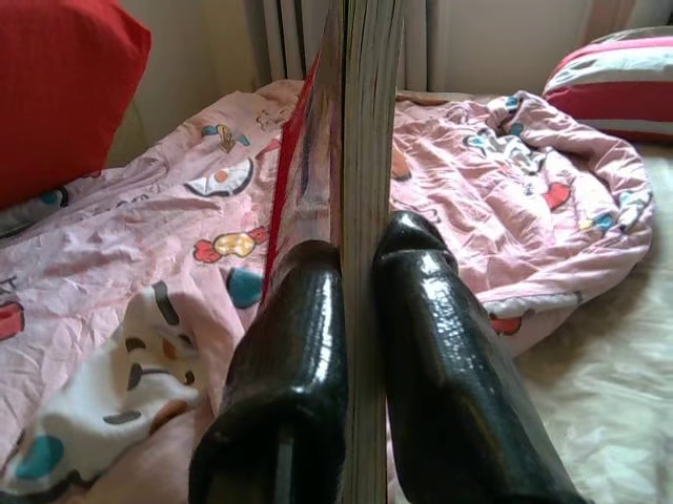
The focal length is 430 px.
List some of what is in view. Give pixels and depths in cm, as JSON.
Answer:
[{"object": "book", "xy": [363, 126], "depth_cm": 8.1}]

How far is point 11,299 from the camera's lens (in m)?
0.440

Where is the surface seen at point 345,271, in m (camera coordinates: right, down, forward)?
(0.002, 0.005, 0.079)

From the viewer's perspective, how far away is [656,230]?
1.722 ft

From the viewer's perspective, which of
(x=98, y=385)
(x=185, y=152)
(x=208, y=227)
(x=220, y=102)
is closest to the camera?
(x=98, y=385)

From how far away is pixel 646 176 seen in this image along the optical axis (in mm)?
558

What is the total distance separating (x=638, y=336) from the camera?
37.9cm

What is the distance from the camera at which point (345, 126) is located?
0.081 m

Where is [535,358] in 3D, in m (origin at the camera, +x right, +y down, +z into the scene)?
(0.177, 0.099, 0.366)

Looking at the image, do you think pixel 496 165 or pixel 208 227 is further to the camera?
pixel 496 165

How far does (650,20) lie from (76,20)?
113.1 cm

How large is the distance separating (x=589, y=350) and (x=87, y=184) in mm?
753

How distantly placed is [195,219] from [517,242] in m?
0.427

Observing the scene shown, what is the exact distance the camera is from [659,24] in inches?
36.96

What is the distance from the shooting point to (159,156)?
77.4cm

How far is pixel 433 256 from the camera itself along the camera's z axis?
0.078m

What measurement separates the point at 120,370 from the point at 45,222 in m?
0.465

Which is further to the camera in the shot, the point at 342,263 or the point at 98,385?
the point at 98,385
